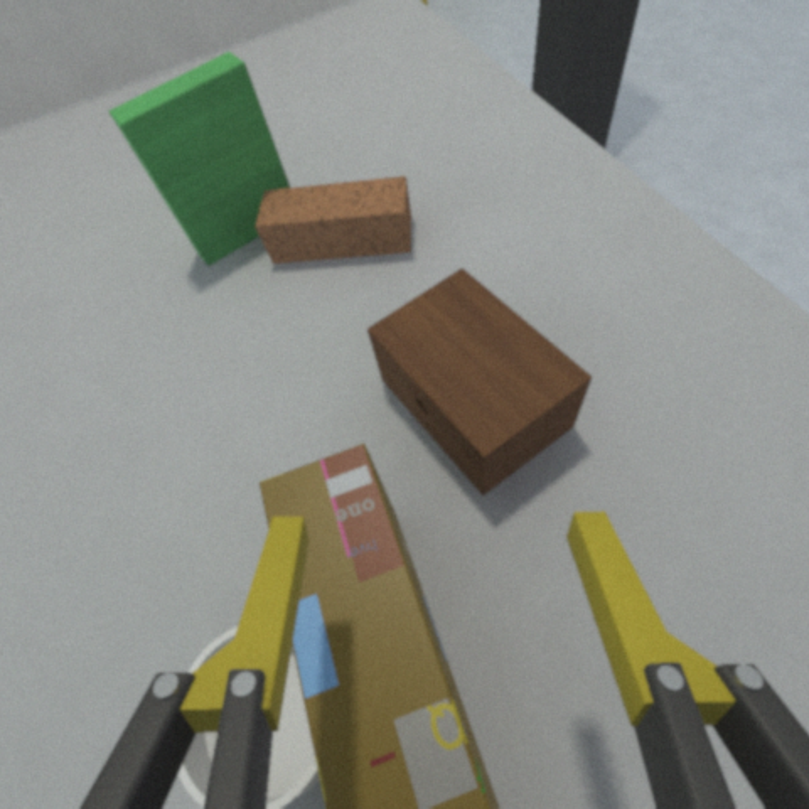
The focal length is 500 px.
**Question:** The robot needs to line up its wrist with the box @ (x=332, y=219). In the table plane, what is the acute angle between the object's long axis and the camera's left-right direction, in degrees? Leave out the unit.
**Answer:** 1

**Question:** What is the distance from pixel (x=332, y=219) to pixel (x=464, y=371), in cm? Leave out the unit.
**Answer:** 17.1

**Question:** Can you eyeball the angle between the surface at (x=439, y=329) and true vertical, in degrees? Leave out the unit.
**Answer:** 90

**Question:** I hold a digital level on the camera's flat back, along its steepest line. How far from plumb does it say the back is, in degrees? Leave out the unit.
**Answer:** 59

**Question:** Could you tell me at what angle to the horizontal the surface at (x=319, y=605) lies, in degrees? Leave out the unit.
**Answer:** 0

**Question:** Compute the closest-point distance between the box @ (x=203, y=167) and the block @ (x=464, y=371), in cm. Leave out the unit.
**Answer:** 18.4

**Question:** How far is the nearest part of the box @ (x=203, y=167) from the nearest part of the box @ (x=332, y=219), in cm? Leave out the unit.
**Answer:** 0.5

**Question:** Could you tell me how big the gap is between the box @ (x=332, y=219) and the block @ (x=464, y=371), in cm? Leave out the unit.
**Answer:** 8.2

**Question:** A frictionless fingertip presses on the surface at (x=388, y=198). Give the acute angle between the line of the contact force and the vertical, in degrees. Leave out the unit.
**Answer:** 0

